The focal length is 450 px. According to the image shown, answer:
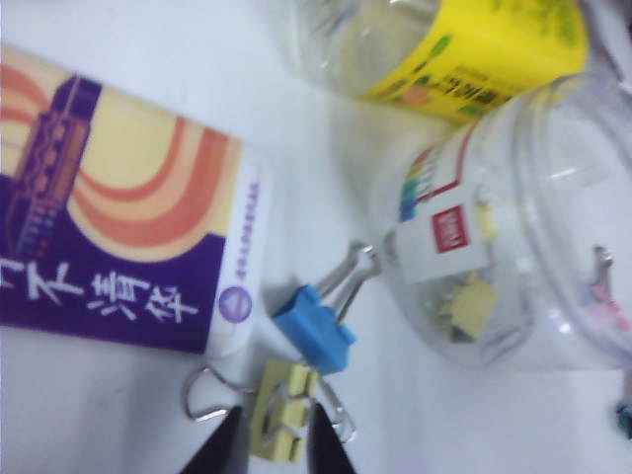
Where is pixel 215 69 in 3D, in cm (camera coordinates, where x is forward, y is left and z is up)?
(15.4, 3.7, 5.8)

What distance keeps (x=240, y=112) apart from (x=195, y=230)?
49mm

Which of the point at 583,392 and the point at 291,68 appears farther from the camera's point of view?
the point at 583,392

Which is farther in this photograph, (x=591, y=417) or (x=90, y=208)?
(x=591, y=417)

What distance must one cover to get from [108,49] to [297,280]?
9.1cm

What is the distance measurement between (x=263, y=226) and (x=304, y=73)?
70mm

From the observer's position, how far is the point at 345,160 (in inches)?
6.91

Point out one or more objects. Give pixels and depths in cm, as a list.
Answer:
- yellow clip (280, 412): 11.9 cm

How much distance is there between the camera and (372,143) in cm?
18.6

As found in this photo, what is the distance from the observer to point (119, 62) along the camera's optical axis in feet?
0.45

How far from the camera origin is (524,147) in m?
0.13

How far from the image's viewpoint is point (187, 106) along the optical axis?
0.14m

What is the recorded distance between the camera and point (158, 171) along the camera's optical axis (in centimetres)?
12.9

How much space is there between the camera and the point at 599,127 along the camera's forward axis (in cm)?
18.4

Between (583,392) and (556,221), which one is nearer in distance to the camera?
(556,221)

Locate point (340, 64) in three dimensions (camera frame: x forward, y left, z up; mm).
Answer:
(168, -6, 65)

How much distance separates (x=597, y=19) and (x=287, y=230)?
0.36m

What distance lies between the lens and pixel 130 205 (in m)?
0.12
